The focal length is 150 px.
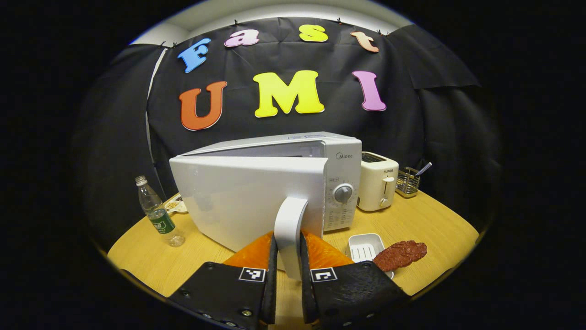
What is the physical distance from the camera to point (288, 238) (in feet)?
0.354

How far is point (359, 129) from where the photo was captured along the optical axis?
0.674m

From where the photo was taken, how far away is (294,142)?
248 mm

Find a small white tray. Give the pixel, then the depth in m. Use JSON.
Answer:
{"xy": [365, 246], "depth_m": 0.225}

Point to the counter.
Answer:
(425, 220)

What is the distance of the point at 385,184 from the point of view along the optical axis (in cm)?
31.7

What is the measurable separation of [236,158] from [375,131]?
760 millimetres

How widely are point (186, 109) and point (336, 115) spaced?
794 millimetres

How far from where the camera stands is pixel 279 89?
630mm

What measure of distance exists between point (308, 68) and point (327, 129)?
408 mm

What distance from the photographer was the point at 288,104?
65.4 cm

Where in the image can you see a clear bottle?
(155, 212)

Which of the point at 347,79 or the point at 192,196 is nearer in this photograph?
the point at 192,196

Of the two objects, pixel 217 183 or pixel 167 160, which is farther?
pixel 167 160

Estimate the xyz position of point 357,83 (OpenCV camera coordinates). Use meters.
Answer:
(0.358, -0.514, 0.613)

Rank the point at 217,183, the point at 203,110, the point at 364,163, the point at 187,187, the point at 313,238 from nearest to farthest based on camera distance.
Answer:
the point at 313,238 < the point at 217,183 < the point at 187,187 < the point at 364,163 < the point at 203,110

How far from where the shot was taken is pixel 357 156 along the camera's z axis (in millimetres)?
241

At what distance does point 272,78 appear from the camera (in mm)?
610

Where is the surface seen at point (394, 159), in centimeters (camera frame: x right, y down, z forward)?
(60.5, -5.2, 69.9)

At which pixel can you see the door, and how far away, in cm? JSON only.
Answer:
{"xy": [247, 197], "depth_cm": 14.6}

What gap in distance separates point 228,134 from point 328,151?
22.60 inches
